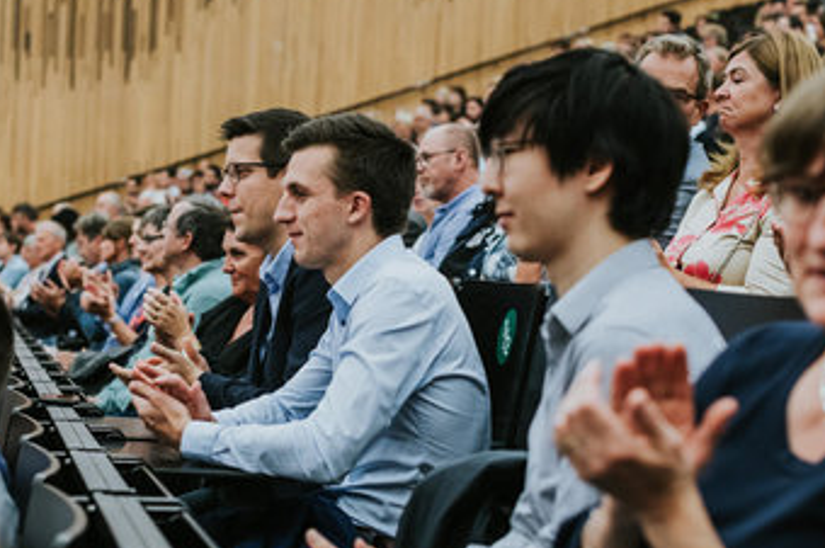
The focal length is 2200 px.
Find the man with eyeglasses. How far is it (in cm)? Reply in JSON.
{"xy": [605, 306], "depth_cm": 272.1}
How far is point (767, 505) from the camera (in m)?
2.34
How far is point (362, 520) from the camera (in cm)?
358.5
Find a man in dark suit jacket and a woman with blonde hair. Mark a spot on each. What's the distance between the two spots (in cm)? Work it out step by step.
Man in dark suit jacket: pixel (280, 272), depth ≈ 430.0 cm
Woman with blonde hair: pixel (736, 173), depth ≈ 426.6 cm
Difference in the image plane ≈ 90.5 cm
Depth difference = 430.0 - 426.6 = 3.4 cm
Distance = √(difference in the image plane² + depth difference²) = √(90.5² + 3.4²) = 90.6 cm
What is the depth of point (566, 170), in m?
2.79
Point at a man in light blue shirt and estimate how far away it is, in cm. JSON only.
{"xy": [355, 372], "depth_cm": 347.4}
